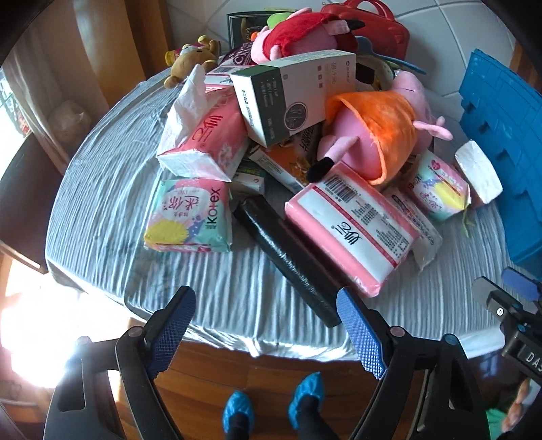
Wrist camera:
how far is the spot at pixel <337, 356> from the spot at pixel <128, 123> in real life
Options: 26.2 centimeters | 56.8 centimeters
56.8 centimeters
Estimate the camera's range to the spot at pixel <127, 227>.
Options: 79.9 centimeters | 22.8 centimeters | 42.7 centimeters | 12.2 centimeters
22.8 centimeters
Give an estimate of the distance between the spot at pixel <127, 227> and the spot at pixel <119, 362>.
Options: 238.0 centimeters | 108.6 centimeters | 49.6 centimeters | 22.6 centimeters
22.6 centimeters
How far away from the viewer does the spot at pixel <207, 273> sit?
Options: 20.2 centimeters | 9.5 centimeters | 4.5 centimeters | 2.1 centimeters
20.2 centimeters
